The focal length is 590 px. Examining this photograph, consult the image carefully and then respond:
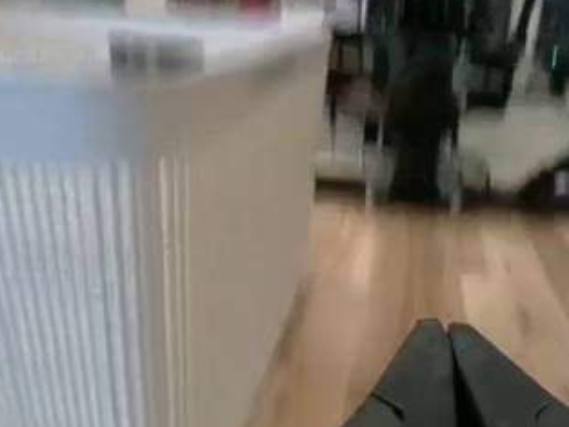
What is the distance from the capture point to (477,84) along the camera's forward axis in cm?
56.4

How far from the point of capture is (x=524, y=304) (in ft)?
1.647

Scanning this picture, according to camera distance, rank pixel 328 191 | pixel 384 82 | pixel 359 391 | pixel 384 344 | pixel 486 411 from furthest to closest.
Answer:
pixel 328 191 > pixel 384 82 > pixel 384 344 > pixel 359 391 > pixel 486 411

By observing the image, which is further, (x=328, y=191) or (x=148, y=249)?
(x=328, y=191)

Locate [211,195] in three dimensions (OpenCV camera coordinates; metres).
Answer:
(-0.025, -0.006, 0.221)

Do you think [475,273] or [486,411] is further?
[475,273]

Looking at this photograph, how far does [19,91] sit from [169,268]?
64 mm

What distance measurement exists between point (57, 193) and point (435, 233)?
545 mm

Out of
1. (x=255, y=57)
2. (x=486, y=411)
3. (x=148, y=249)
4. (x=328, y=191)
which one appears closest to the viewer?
(x=486, y=411)

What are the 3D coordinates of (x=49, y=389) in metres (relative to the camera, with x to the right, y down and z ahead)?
(-0.075, 0.058, 0.207)

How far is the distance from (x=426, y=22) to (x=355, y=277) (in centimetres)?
25.3

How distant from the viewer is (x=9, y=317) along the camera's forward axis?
0.197 meters

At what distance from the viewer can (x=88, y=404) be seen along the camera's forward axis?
0.207 meters

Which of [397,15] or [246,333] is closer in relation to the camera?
[246,333]

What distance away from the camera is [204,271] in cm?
22.7

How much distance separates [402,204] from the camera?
2.521 feet

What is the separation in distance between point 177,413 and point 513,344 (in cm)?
31.2

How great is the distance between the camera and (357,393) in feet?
1.285

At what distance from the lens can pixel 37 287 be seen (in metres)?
0.192

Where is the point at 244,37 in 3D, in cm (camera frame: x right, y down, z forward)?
(-3.1, -14.8, 52.1)

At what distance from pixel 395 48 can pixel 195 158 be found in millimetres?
405

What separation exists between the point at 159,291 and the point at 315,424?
0.208 meters

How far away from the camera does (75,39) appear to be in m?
0.544
